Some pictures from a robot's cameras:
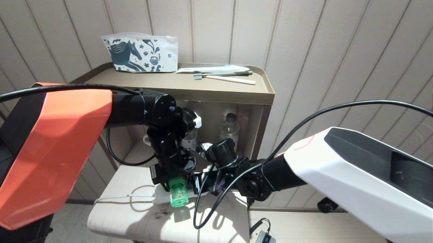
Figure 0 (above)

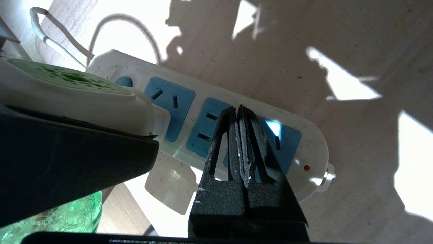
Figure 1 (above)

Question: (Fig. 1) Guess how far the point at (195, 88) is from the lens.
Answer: Looking through the camera, the point at (195, 88) is about 15.1 centimetres away.

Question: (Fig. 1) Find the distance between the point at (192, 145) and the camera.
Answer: The distance from the camera to the point at (192, 145) is 14.0 centimetres.

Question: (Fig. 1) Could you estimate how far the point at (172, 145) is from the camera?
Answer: From where the picture was taken, the point at (172, 145) is about 14.3 centimetres away.

